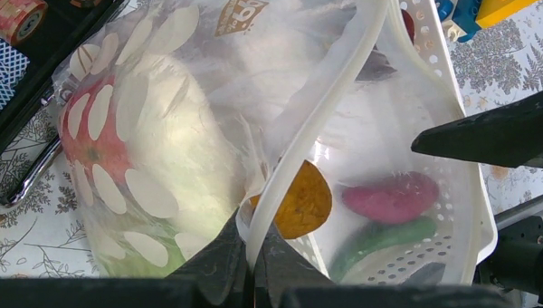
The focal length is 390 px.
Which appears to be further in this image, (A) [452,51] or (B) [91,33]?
(A) [452,51]

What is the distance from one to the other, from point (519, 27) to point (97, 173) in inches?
23.84

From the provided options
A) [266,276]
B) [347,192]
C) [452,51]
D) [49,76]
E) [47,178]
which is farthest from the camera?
[452,51]

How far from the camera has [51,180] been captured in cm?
30.2

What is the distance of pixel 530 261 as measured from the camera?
1.523 ft

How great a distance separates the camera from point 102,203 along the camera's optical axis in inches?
8.37

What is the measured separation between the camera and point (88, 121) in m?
0.20

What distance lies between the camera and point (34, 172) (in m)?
0.29

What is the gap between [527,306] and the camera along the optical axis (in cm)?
55.0

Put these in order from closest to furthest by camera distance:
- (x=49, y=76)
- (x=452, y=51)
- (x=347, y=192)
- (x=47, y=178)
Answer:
1. (x=49, y=76)
2. (x=47, y=178)
3. (x=347, y=192)
4. (x=452, y=51)

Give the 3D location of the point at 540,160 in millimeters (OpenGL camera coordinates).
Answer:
(118, -3, -174)

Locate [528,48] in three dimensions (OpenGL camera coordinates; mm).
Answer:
(371, 152, -577)

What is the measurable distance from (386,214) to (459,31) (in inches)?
9.66

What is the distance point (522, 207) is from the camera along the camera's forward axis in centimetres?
55.8

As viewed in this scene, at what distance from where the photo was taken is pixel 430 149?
178 mm

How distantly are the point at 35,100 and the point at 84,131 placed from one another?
9.2 cm

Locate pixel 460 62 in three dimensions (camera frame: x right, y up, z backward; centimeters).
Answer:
(24.3, 11.8, -51.3)

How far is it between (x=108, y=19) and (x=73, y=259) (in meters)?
0.19

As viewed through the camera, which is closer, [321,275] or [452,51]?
[321,275]

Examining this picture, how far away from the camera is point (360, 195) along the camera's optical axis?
401mm

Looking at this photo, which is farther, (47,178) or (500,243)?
(500,243)

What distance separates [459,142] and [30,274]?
12.35 inches

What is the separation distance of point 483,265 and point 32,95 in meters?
0.53
